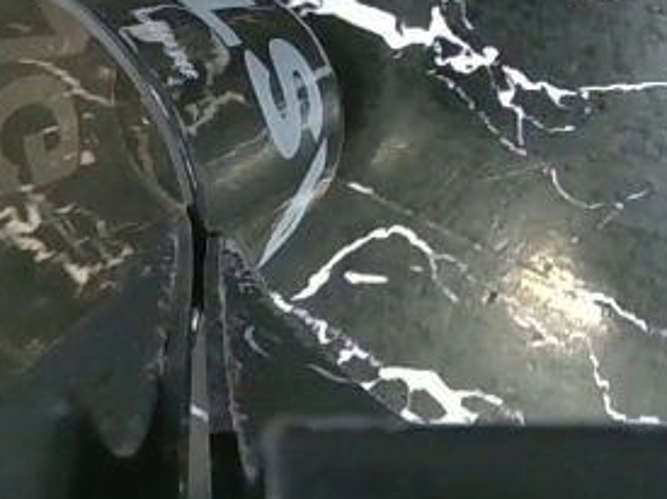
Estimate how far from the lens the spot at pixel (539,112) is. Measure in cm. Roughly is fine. Its depth is about 23cm.
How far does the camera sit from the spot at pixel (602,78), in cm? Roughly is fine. 23cm from the camera.
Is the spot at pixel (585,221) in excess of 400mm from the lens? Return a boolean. false
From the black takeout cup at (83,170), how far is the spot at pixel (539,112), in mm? Estimated: 114mm.
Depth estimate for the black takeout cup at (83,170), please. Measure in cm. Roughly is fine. That's 24cm.
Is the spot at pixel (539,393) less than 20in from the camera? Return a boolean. true
